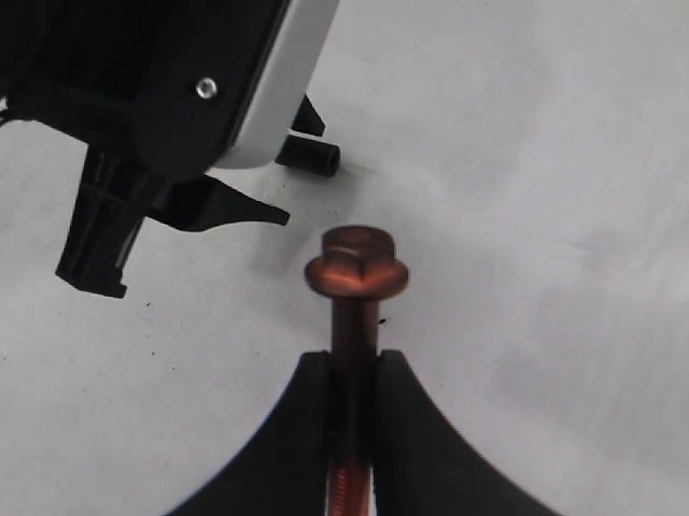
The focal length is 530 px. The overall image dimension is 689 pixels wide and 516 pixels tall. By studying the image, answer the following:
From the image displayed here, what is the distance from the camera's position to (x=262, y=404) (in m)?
0.264

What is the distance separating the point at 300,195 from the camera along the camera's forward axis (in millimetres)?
290

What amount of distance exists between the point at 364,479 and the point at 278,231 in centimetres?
19.4

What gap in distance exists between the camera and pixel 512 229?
10.32 inches

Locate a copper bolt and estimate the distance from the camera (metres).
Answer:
[355,274], 0.096 metres

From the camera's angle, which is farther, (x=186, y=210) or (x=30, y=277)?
(x=30, y=277)

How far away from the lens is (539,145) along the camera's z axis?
270 millimetres

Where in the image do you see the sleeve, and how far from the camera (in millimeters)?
[313,156], 281 millimeters

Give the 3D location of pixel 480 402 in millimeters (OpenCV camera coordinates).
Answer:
(60, 78, 245)

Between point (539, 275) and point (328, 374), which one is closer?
point (328, 374)

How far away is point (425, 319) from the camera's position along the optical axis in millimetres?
259

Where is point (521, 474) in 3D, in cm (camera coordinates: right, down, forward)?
(7.5, 10.6, 23.4)

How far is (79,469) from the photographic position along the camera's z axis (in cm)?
27.3

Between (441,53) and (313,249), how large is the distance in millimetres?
131

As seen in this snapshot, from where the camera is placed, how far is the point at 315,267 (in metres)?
0.100

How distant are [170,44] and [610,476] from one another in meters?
0.236

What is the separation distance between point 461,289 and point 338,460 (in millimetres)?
168

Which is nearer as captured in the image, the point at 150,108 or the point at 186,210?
the point at 150,108

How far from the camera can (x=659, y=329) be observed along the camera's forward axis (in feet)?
0.778
